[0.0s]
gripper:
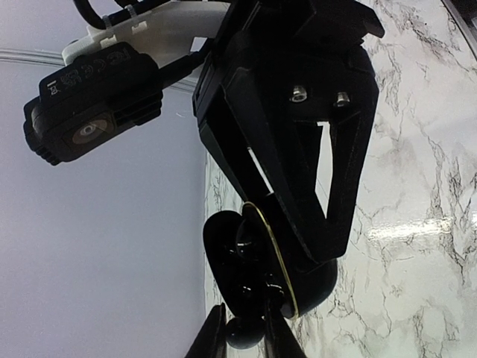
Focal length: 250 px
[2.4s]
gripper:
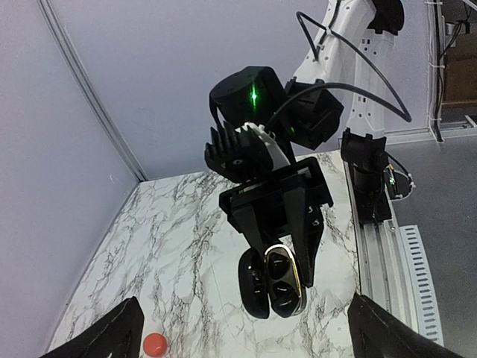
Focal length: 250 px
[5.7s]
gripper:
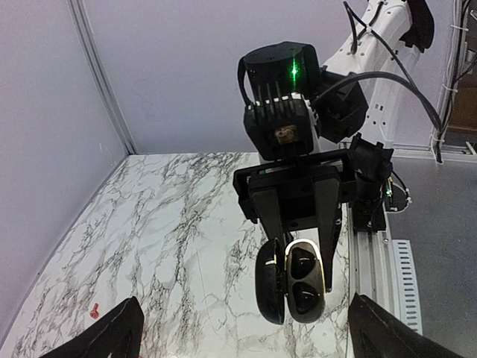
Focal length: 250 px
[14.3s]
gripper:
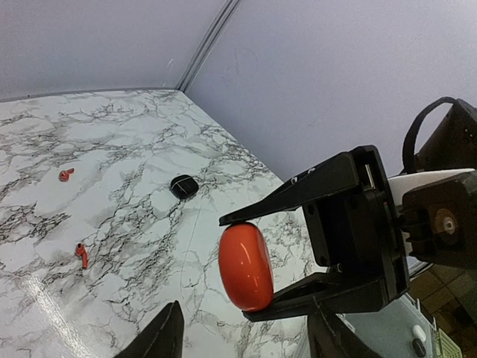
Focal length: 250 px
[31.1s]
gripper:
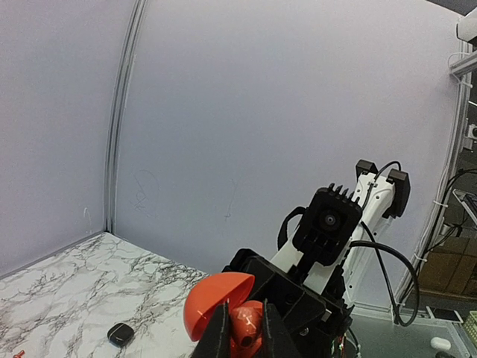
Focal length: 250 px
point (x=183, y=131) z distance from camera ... 72.3 centimetres.
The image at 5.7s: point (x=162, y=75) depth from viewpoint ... 66.9 centimetres.
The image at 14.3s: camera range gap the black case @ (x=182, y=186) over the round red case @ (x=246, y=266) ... 34.1 centimetres.
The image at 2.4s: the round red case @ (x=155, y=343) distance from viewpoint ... 37.4 centimetres.
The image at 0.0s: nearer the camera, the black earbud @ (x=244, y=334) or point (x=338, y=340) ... The black earbud @ (x=244, y=334).
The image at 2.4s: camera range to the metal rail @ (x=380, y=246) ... 40.7 centimetres.
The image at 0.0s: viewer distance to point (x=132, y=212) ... 65.5 centimetres.
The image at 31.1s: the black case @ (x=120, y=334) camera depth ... 38.9 centimetres.
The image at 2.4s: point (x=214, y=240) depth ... 55.2 centimetres.
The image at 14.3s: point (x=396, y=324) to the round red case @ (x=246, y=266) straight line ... 69.8 centimetres.
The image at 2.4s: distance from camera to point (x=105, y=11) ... 53.6 centimetres.
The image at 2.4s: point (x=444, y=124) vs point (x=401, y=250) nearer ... Point (x=401, y=250).
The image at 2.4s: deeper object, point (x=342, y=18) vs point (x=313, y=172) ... Point (x=342, y=18).
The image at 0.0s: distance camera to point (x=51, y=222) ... 53.4 centimetres.
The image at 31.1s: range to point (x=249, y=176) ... 68.8 centimetres.
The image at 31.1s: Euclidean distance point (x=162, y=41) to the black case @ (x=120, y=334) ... 81.1 centimetres.
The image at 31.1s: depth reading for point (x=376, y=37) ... 52.2 centimetres.
